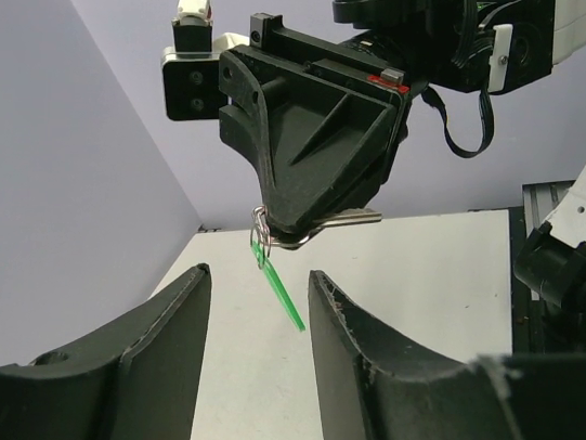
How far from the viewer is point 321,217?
171 mm

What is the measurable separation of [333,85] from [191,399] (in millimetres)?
151

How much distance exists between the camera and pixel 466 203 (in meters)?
0.81

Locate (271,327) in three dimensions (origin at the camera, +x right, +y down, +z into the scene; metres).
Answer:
(-0.037, 0.182, 0.715)

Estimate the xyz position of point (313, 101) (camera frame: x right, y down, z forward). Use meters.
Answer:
(0.010, -0.058, 0.211)

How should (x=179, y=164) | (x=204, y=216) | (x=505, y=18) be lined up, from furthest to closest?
(x=204, y=216) → (x=179, y=164) → (x=505, y=18)

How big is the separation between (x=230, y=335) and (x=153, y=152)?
0.48 meters

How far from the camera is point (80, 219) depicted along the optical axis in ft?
2.61

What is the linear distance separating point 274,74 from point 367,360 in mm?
177

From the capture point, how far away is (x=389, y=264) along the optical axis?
0.73m

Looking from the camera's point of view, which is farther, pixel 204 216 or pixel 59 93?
pixel 204 216

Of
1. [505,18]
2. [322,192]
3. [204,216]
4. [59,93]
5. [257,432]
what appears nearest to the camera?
[322,192]

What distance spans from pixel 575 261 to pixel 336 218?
1.206ft

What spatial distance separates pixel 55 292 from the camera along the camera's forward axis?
2.428 ft

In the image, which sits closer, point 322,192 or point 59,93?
point 322,192

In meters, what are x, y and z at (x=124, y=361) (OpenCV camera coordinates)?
(-0.028, 0.024, 0.070)

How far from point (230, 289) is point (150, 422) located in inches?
30.35

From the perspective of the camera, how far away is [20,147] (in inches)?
27.64

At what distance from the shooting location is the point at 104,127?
85.7cm

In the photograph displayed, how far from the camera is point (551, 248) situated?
1.491 ft

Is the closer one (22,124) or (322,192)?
(322,192)

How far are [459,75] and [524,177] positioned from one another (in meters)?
0.55

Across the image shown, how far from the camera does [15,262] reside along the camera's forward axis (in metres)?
0.68
